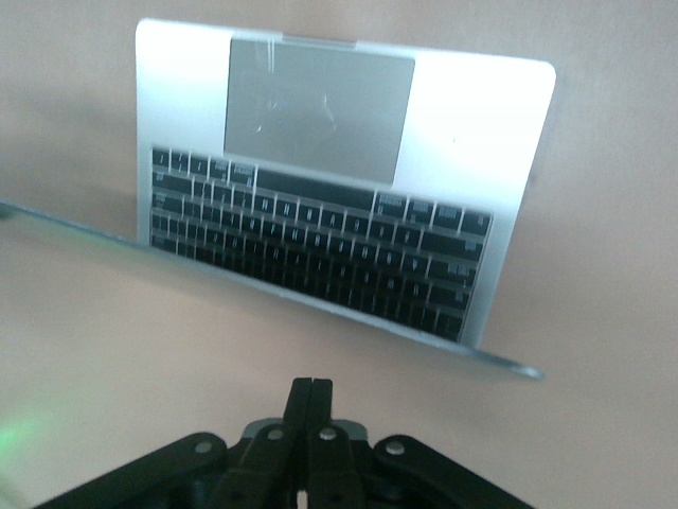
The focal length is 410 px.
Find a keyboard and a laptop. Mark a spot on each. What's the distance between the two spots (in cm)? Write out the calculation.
Keyboard: pixel (392, 257), depth ≈ 29.1 cm
Laptop: pixel (344, 175), depth ≈ 28.6 cm
Difference across the image ≈ 6.6 cm
Depth difference = 29.1 − 28.6 = 0.5 cm
Straight-line distance = √(difference across the image² + depth difference²) = √(6.6² + 0.5²) = 6.6 cm
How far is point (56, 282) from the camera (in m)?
0.417
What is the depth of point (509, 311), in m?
0.285
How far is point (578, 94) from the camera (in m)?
0.241
